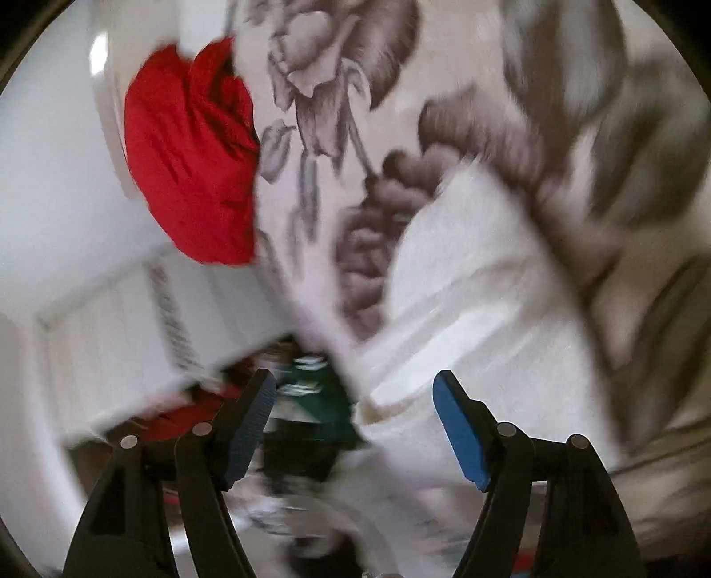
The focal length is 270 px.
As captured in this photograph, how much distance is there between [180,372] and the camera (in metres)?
1.17

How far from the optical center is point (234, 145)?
22.63 inches

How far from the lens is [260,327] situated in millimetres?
1398

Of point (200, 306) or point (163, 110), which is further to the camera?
point (200, 306)

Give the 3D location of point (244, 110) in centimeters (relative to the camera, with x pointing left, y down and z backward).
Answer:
(27.5, -47.4, -51.2)

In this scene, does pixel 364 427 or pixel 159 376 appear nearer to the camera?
pixel 364 427

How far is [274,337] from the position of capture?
4.582 ft

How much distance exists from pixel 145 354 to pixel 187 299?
0.40 metres

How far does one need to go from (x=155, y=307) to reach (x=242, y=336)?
580 millimetres

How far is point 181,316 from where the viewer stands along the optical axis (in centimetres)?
128.4

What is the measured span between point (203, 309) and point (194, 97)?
43.80 inches

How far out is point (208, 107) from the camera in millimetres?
509

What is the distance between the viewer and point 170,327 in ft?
4.07

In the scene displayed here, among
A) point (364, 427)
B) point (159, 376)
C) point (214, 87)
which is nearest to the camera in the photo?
point (364, 427)

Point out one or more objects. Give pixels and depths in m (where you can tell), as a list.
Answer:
- white wardrobe (133, 329): 1.163 m
- folded white slab (480, 303)

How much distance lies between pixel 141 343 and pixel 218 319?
49.8 cm

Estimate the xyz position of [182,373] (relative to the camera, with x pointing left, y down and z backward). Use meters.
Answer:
(0.892, 0.370, -1.169)

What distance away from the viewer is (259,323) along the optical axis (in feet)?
4.60
